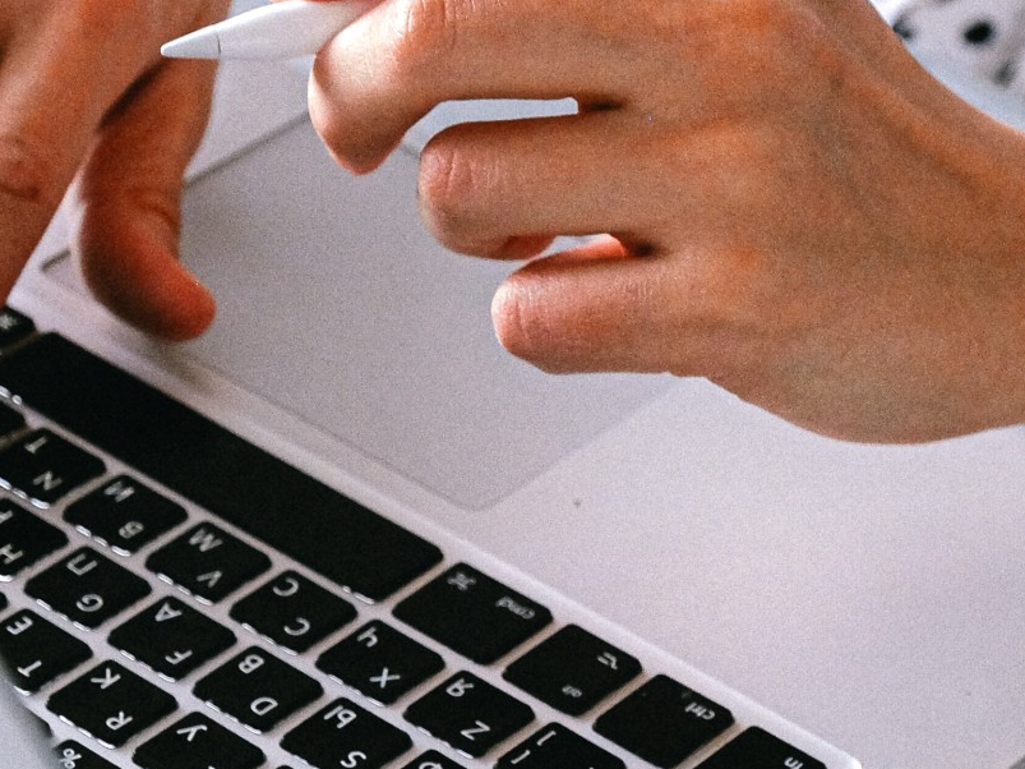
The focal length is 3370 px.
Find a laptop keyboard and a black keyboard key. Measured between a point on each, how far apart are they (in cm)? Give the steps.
Laptop keyboard: at (296, 700), depth ≈ 54.5 cm
Black keyboard key: at (212, 465), depth ≈ 59.5 cm
Offset across the image ≈ 4.3 cm
Depth offset = 59.5 − 54.5 = 5.0 cm
Straight-line distance = √(offset across the image² + depth offset²) = √(4.3² + 5.0²) = 6.6 cm
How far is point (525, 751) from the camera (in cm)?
53.8
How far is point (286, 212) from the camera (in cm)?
67.0
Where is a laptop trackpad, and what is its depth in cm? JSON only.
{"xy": [379, 322], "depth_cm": 63.8}
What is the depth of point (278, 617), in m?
0.562
